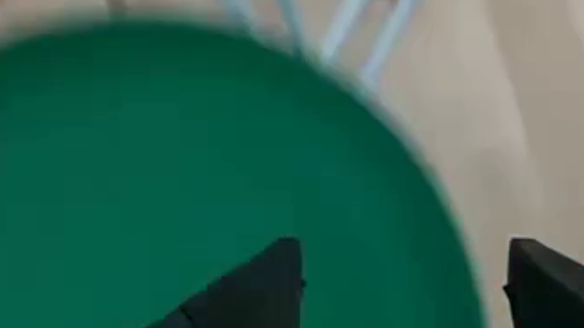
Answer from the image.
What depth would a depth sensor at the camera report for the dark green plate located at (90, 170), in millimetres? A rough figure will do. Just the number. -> 252
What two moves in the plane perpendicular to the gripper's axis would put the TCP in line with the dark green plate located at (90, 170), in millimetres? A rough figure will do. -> left by 128; down by 38
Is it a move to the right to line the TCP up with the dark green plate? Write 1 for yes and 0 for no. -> 0
